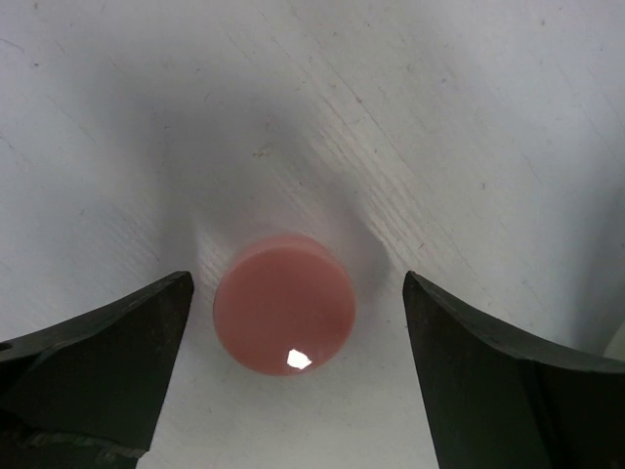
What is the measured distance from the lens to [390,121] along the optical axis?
0.150m

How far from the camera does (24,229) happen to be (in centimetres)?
14.3

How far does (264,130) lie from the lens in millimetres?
145

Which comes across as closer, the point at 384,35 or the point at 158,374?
the point at 158,374

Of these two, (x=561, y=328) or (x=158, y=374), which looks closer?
(x=158, y=374)

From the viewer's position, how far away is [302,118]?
0.146 metres

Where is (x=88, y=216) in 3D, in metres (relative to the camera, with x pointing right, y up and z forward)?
(-0.086, 0.009, 0.145)

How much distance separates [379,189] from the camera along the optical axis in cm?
15.6

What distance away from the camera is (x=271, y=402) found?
0.571 feet

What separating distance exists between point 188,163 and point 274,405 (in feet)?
0.371

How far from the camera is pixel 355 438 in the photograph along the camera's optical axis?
0.605 ft

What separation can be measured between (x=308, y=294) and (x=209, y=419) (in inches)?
3.16

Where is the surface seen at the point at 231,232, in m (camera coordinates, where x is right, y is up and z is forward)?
(-0.032, 0.003, 0.153)

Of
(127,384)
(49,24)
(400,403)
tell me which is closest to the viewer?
(127,384)

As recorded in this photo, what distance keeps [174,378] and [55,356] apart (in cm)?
10.2

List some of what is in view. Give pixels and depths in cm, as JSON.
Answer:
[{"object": "pink round compact", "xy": [284, 304], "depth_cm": 14.6}]

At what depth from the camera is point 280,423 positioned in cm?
17.7

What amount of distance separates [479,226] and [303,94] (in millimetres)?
92
